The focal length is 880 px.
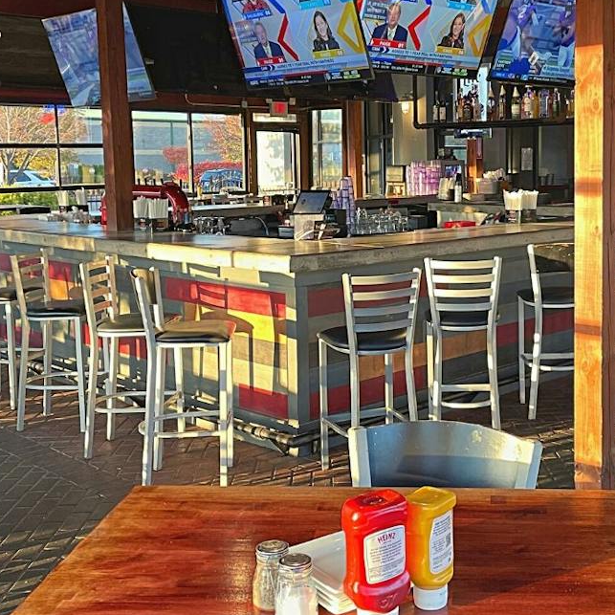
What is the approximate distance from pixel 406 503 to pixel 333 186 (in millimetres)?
13729

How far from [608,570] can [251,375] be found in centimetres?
363

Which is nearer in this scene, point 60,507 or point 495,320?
point 60,507

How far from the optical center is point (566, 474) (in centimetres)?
445

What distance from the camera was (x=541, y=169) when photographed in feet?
41.3

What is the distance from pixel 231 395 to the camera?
15.3 feet

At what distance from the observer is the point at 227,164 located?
15.7 meters

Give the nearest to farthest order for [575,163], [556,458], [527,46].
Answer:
[575,163]
[556,458]
[527,46]

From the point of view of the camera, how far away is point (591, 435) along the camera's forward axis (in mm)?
3766

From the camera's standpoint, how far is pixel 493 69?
26.6ft

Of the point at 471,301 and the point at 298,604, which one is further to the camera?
the point at 471,301

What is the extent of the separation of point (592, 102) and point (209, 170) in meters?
12.4

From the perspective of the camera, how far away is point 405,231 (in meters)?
6.33

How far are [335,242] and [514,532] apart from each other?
3.62m

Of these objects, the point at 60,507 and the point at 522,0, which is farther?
the point at 522,0

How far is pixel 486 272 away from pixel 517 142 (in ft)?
23.8

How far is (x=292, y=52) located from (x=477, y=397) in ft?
10.1

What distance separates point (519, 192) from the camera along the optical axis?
7.03m

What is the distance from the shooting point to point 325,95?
24.9 feet

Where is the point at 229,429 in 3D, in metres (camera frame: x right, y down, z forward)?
(-0.39, 0.61, 4.41)

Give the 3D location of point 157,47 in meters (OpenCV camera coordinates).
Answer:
(-1.37, -2.37, 7.87)

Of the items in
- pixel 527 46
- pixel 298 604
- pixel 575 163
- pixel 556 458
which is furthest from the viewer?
pixel 527 46

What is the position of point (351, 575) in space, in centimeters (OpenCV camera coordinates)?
(7, 44, 148)
